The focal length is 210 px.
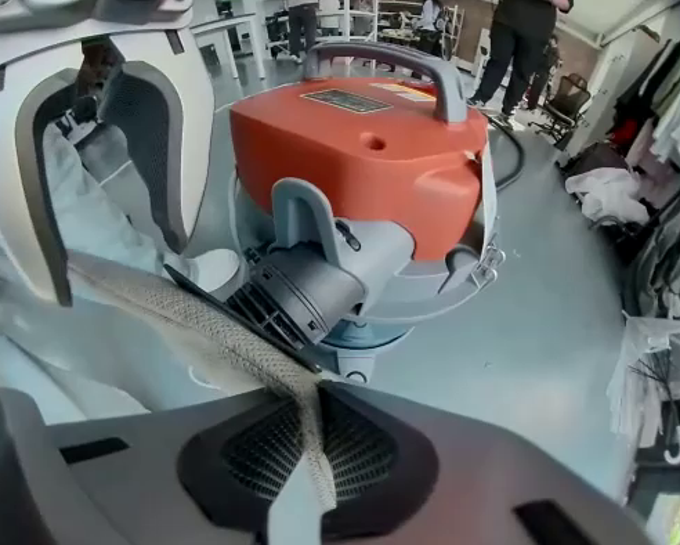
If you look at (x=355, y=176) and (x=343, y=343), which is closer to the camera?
(x=355, y=176)

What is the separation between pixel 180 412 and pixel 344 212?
0.379ft

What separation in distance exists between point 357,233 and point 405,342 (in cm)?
42.5

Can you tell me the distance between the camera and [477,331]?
1.593 ft

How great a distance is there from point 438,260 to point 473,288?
63 mm

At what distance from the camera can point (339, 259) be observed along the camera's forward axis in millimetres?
104

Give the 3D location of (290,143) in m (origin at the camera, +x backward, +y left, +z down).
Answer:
(-0.099, 0.025, -0.069)

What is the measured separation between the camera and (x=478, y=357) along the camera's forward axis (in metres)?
0.454

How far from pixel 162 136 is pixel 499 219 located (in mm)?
950

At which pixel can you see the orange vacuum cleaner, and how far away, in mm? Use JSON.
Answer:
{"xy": [358, 154], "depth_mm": 90}

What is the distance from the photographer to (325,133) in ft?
0.320

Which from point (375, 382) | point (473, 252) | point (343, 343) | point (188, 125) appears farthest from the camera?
point (375, 382)

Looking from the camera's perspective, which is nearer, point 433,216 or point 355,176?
point 355,176

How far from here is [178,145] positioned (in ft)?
0.251

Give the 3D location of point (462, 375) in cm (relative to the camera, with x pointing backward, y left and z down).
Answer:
(-43.3, -29.3, 23.9)

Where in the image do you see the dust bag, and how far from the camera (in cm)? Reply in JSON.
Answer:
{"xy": [172, 311], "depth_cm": 8.5}

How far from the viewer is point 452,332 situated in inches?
18.97

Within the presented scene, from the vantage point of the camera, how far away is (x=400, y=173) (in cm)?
9.6

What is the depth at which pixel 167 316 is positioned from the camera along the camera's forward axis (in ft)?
0.278
